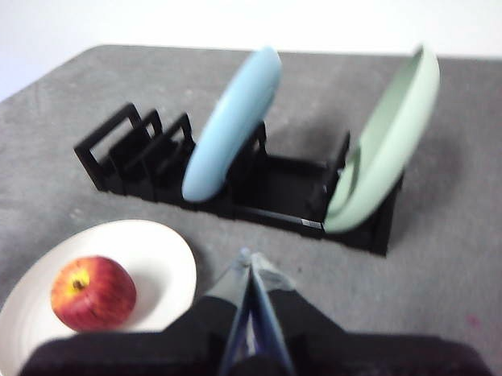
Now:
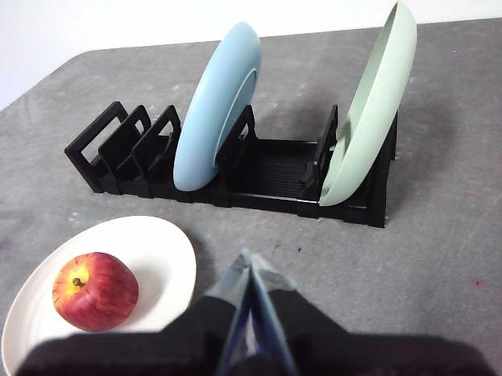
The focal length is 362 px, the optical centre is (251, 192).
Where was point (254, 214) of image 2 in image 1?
[256, 229]
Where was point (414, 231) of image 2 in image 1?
[415, 264]
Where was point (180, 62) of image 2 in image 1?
[195, 67]
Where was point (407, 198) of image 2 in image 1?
[410, 230]
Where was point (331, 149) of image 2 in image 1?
[338, 172]
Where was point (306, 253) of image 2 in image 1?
[306, 274]
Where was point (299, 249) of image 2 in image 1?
[299, 270]
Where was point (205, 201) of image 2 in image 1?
[209, 210]
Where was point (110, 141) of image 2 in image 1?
[120, 142]
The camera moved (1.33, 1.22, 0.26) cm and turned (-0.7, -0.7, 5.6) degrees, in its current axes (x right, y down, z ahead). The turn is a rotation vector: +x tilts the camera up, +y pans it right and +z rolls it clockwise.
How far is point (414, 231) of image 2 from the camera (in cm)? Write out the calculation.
Same point in image 1: (415, 264)
Lens distortion: small
Without the rotation = (415, 264) rotated by (0.7, 0.7, -5.6) degrees = (426, 243)
Parallax in x = 426 − 414 = 12 px
Pixels from centre = 426 − 251 = 175 px
Depth = (focal length × move right − pixels from centre × move ahead) / parallax = (362 × 1.33 − 175 × 0.26) / 12 = (481.46 − 45.5) / 12 = 435.96 / 12 = 36.3 cm
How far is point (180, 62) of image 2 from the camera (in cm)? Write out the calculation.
Same point in image 1: (195, 67)
Lens distortion: small
Without the rotation = (195, 67) rotated by (0.7, 0.7, -5.6) degrees = (187, 68)
Parallax in x = 187 − 180 = 7 px, too small to triangulate
Depth by eye ≈ 79.0 cm
